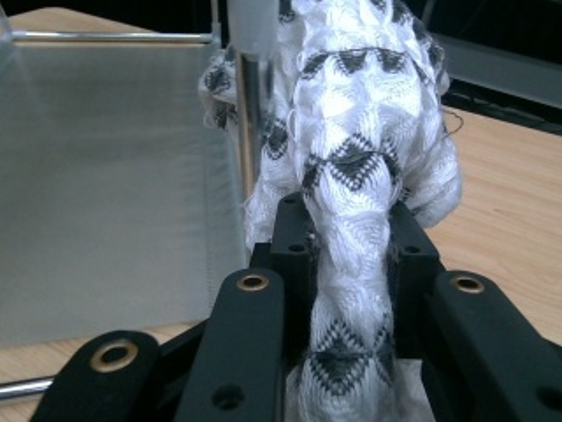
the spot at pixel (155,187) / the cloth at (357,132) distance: 0.25 m
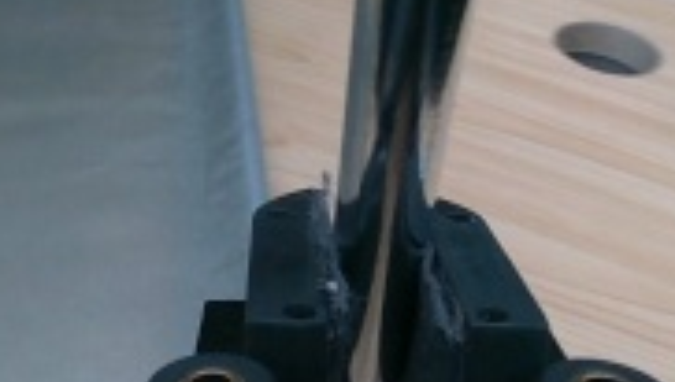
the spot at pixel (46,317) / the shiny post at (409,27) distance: 0.19 m
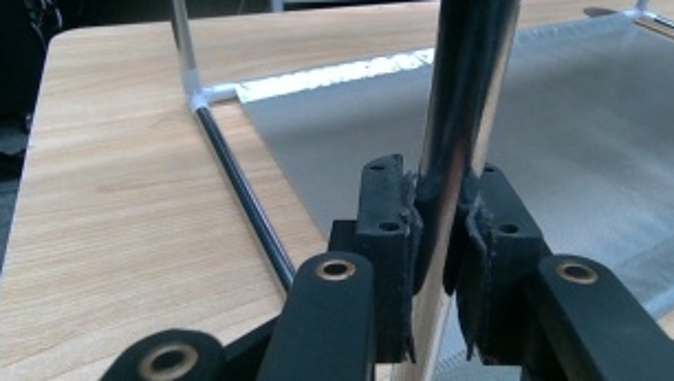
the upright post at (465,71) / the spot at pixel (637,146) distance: 0.30 m
